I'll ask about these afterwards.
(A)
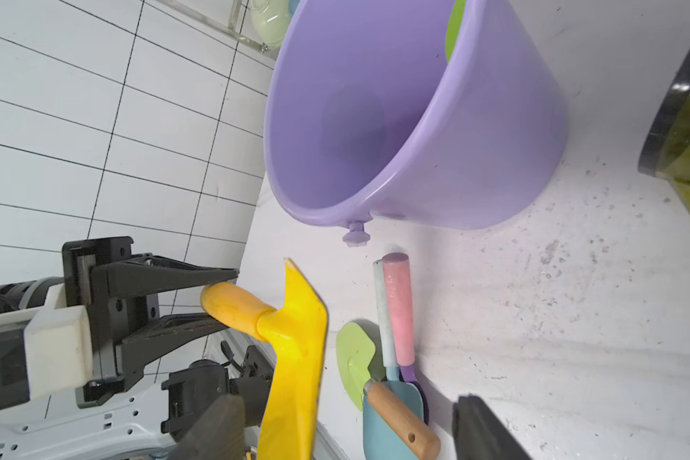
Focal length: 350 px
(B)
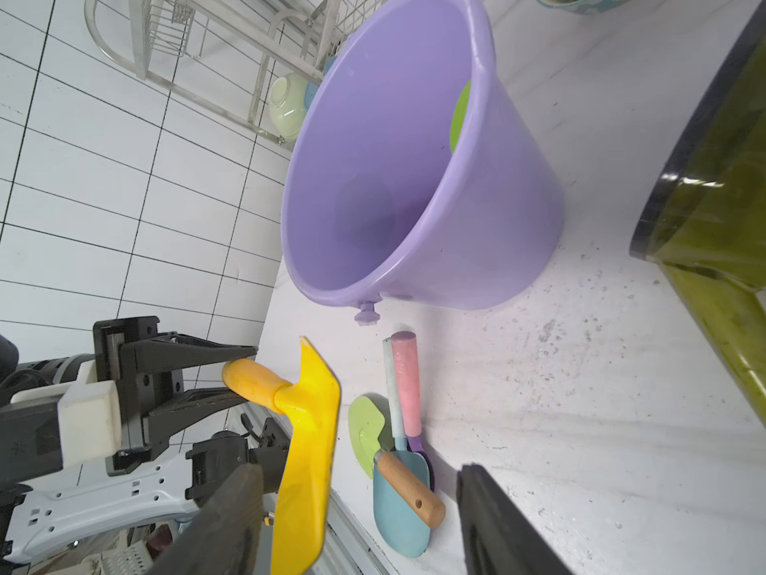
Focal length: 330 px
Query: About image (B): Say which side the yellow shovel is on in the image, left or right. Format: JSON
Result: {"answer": "left"}
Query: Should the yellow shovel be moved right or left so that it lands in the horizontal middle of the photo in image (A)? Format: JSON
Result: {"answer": "right"}
